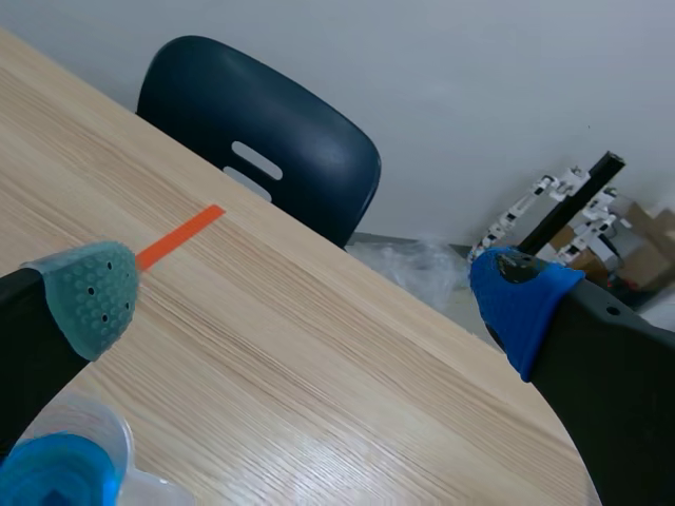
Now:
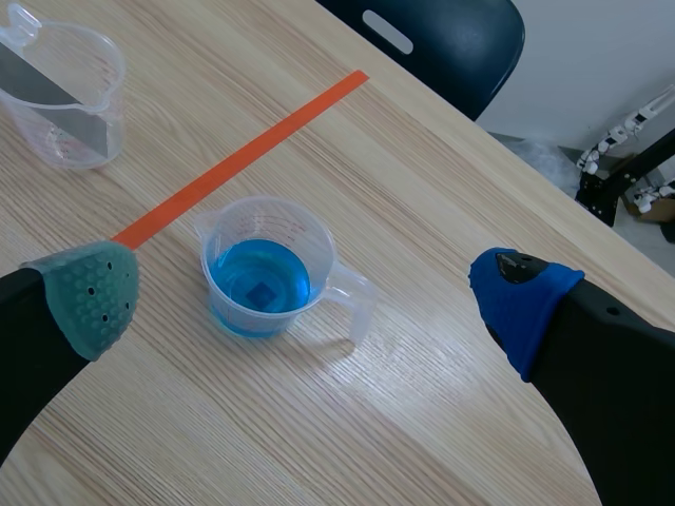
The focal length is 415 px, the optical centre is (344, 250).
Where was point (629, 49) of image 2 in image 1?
[488, 161]
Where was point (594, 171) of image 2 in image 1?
hidden
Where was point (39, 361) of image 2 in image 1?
on the gripper
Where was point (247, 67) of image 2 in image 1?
[80, 211]
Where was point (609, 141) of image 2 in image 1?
[490, 237]
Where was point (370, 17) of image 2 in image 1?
[239, 147]
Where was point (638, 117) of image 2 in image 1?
[509, 216]
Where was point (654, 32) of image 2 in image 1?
[504, 148]
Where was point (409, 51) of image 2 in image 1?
[280, 177]
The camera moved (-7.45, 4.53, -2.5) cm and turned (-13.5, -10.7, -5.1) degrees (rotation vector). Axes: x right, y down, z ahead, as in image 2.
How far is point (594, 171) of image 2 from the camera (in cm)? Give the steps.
In image 1: hidden, so can't triangulate
Estimated depth ≈ 170.3 cm
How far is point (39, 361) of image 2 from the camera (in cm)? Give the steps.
In image 1: it moves with the camera, so can't triangulate
Estimated depth ≈ 8.4 cm
